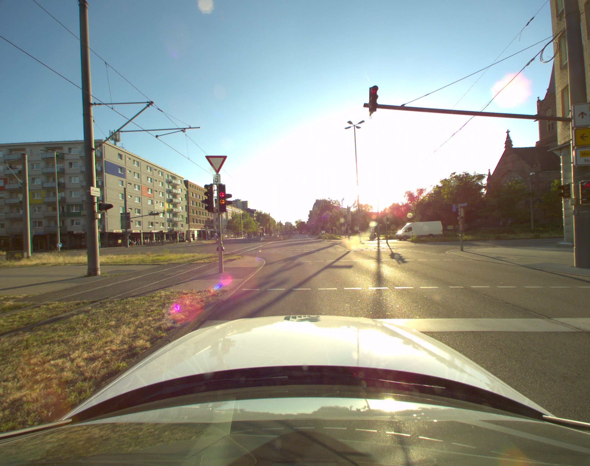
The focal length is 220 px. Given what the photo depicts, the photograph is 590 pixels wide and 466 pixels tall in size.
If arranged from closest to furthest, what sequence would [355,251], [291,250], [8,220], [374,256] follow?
1. [374,256]
2. [355,251]
3. [291,250]
4. [8,220]

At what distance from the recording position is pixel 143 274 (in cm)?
925

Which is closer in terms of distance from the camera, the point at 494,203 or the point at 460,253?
the point at 460,253

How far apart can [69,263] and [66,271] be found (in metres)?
3.44

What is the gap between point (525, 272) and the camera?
317 inches

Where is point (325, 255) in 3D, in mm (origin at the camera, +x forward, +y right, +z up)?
(14441, 1746, -1545)

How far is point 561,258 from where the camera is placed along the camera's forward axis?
10.0 m

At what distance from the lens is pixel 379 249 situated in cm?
1829

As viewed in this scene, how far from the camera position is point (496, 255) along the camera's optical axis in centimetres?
1256

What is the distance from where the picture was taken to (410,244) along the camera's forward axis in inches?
910

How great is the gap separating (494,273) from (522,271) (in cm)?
149

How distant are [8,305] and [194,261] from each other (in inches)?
310

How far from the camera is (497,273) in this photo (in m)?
7.69

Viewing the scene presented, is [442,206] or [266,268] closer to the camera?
[266,268]

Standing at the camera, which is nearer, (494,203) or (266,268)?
(266,268)

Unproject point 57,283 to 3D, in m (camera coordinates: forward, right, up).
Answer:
(7.60, -8.33, -1.76)

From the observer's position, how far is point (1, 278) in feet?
28.3

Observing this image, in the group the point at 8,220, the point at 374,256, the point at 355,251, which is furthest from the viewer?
the point at 8,220

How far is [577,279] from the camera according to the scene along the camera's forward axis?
6716 millimetres

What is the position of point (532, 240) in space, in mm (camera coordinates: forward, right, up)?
(23794, 25118, -946)

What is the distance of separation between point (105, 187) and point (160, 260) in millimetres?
44023

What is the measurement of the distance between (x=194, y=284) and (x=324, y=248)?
47.5 ft

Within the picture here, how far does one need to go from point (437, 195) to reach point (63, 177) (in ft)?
280
